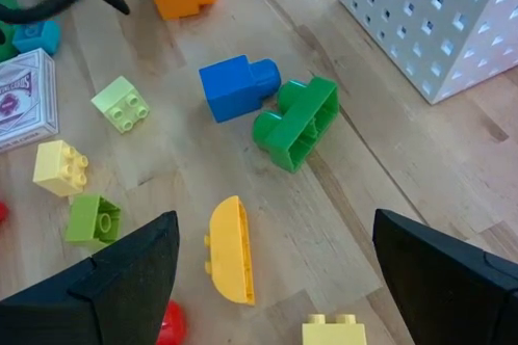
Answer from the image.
If the yellow brick at pixel <60, 164> and the blue plastic brick at pixel <240, 82> got mixed up and traded places, where would the blue plastic brick at pixel <240, 82> sit relative to the yellow brick at pixel <60, 164> afterward, left or right?
Answer: Left
To close the gap between the blue plastic brick at pixel <240, 82> and the yellow brick at pixel <60, 164> by moving only the blue plastic brick at pixel <240, 82>, which way should the arm slide it in the image, right or left?
Answer: Left
If a level laser beam moves downward across the image from its top, which of the blue plastic brick at pixel <240, 82> or the yellow brick at pixel <60, 164> does it cross first?
Answer: The blue plastic brick
If this photo were rotated 90 degrees counterclockwise, would the white perforated metal basket at pixel <456, 33> end up nearer the bottom or top?
Answer: Top
